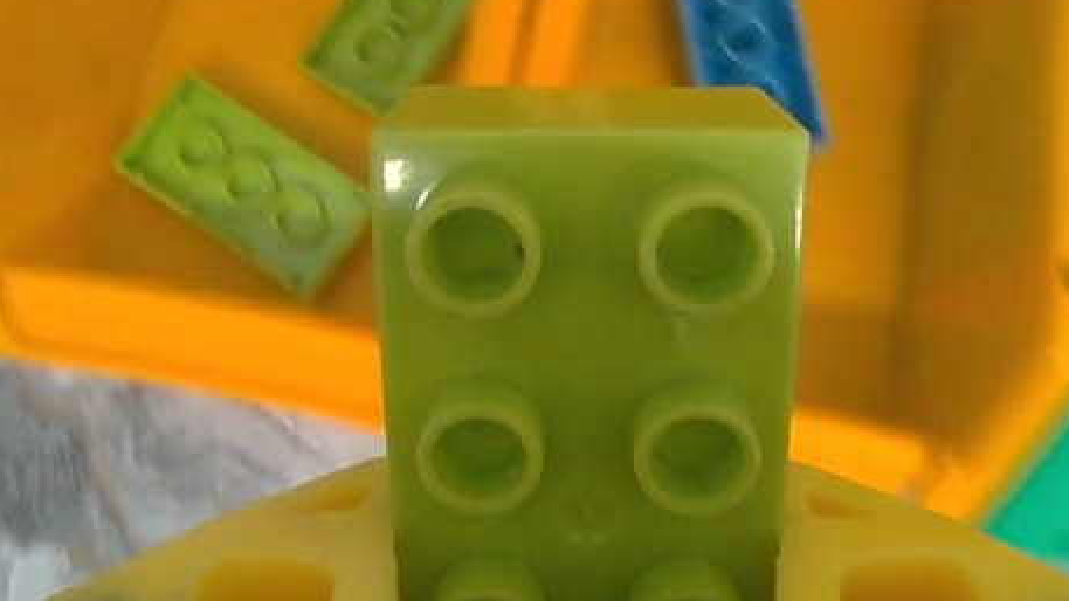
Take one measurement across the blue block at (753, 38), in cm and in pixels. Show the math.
Actual size ≈ 3.1 cm
Opposite edges: (688, 53), (800, 28)
Apparent size = √((800 − 688)² + (53 − 28)²) = 115 px
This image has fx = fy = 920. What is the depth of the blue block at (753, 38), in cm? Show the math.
Depth = focal length × actual size ÷ apparent size = 920 × 3.1 ÷ 115 = 24.8 cm
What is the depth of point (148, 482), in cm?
23.8
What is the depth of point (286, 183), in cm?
24.1
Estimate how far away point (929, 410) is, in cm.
22.0
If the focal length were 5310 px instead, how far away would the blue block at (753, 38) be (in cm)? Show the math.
Depth = focal length × actual size ÷ apparent size = 5310 × 3.1 ÷ 115 = 143.1 cm
